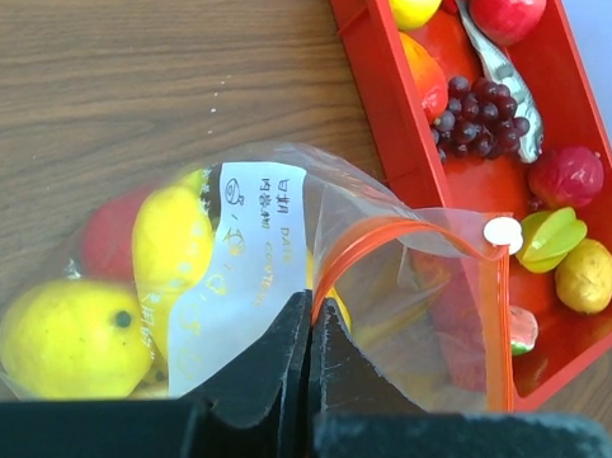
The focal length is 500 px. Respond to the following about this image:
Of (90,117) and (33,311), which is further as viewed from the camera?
(90,117)

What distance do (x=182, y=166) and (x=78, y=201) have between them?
0.07 meters

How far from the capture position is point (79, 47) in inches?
13.71

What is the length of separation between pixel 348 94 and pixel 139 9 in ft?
0.62

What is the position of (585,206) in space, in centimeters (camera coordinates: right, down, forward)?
(32.4, -2.6, 54.8)

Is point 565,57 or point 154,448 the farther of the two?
point 565,57

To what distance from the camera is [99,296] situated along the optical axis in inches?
9.33

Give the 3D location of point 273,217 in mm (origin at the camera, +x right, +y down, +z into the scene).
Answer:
(-12, -4, 186)

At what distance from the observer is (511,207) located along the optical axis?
0.54 m

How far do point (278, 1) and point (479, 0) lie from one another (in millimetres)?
241

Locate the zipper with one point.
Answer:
[508,334]

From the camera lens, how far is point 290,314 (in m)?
0.13

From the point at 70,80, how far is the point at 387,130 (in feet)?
0.81

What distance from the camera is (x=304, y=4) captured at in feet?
1.49

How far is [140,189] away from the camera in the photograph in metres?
0.35

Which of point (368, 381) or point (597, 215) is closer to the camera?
point (368, 381)

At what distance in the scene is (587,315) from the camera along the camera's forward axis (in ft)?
1.71

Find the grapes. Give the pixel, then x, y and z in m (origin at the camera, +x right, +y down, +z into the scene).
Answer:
(472,114), at (0.158, -0.108, 0.457)

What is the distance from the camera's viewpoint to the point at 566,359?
1.422ft
